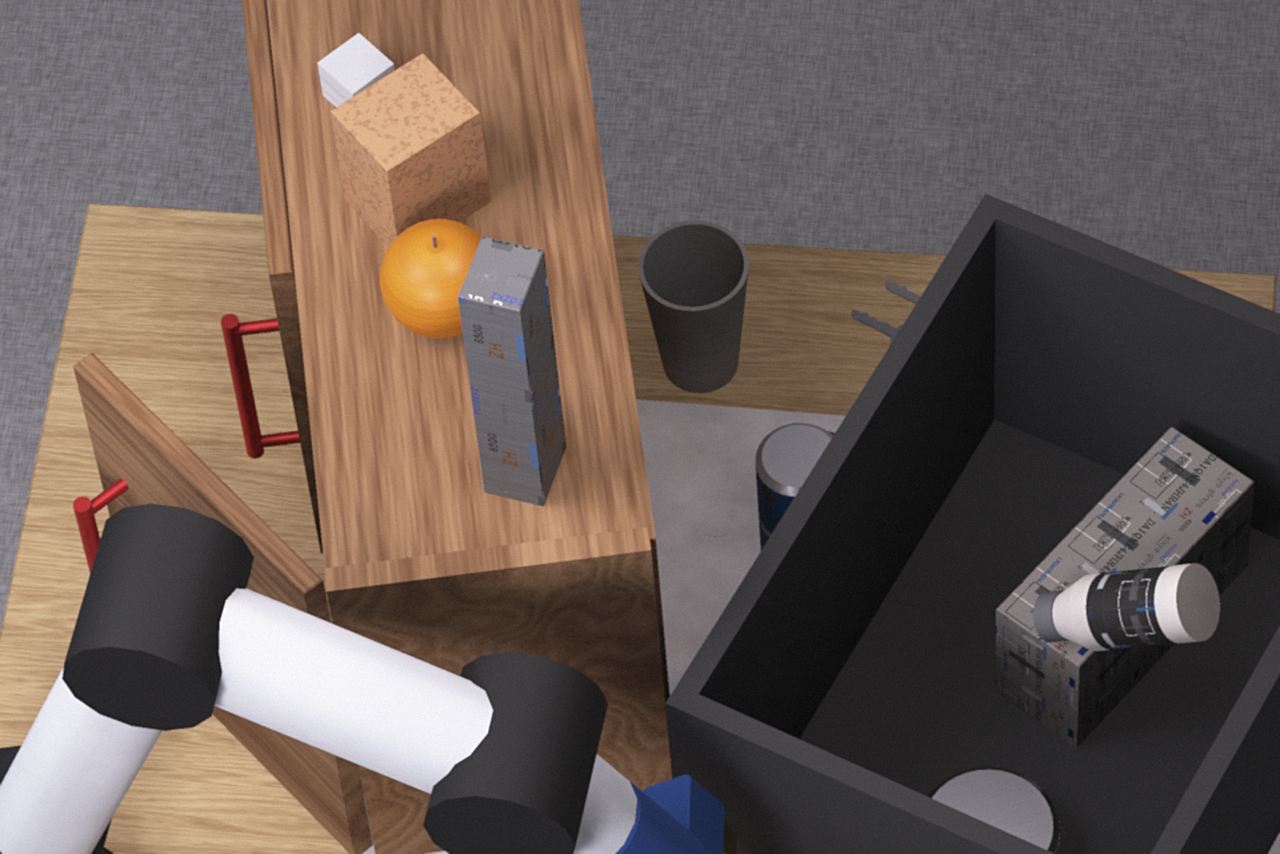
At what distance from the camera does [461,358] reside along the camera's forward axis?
312.2cm

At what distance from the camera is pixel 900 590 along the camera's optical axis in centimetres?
337.8

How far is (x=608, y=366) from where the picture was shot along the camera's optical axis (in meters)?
3.114

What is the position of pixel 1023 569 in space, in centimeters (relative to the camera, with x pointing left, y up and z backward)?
(-23.8, -8.8, -338.2)

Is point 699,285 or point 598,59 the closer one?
point 699,285

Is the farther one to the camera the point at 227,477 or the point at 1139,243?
the point at 1139,243

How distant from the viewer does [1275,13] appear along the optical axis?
444.1cm

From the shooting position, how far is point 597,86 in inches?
174.61

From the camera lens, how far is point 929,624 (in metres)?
3.363

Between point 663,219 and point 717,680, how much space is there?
1.282 m

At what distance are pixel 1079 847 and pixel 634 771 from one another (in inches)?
10.73

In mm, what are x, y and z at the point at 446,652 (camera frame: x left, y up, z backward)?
(110, -129, -3107)

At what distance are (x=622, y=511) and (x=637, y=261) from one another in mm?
498

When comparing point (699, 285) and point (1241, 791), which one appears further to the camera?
point (699, 285)

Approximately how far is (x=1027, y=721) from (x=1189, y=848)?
0.295 meters

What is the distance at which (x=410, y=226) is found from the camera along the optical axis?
10.316 ft

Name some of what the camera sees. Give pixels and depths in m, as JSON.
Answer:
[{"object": "bottle", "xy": [1131, 608], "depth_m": 3.168}, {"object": "cup", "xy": [696, 301], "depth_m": 3.471}]

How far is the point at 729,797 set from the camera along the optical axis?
3141mm
